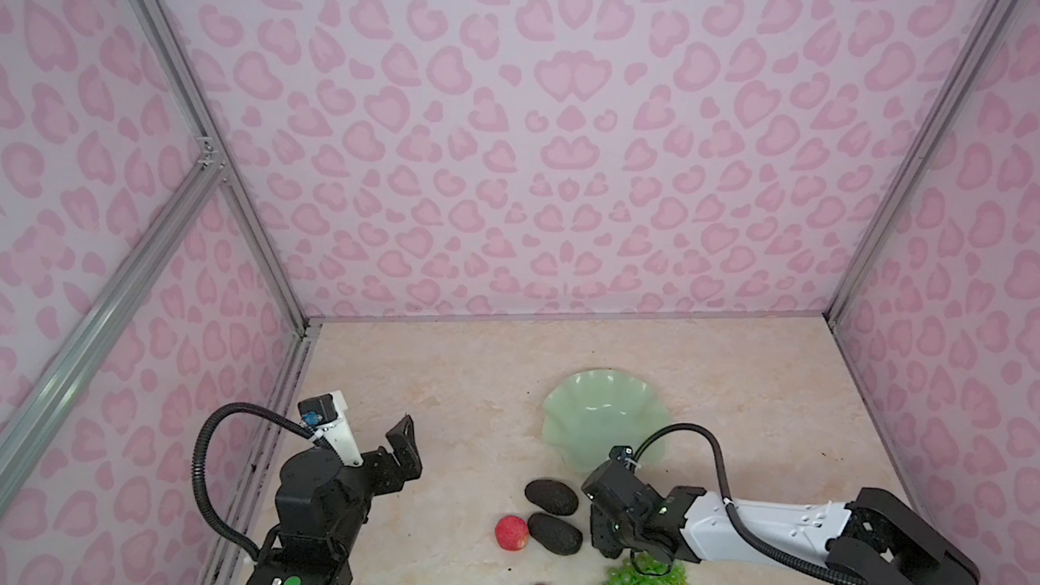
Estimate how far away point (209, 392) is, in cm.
96.7
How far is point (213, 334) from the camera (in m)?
0.976
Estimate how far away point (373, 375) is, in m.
1.150
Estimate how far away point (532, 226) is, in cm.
109.6
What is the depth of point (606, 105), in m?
0.930
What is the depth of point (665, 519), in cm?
64.9
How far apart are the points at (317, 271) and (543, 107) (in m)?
0.579
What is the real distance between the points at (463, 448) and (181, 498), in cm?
45.5
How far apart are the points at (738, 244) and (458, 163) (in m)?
0.573
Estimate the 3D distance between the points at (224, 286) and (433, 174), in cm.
42.7
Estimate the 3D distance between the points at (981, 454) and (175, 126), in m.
1.356
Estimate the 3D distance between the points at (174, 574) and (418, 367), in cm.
53.5
